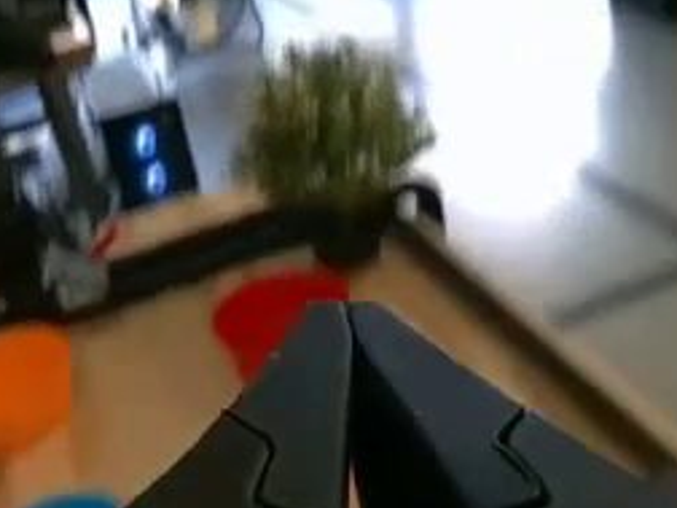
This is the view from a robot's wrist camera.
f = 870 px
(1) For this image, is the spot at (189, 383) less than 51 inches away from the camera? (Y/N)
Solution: Y
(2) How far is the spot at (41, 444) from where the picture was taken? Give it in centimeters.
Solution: 70.4 centimeters
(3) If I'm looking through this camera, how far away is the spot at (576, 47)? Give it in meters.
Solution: 3.518 meters
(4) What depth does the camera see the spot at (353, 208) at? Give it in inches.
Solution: 29.9 inches
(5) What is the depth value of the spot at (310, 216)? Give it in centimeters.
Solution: 82.0 centimeters
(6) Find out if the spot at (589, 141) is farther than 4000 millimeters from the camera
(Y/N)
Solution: N
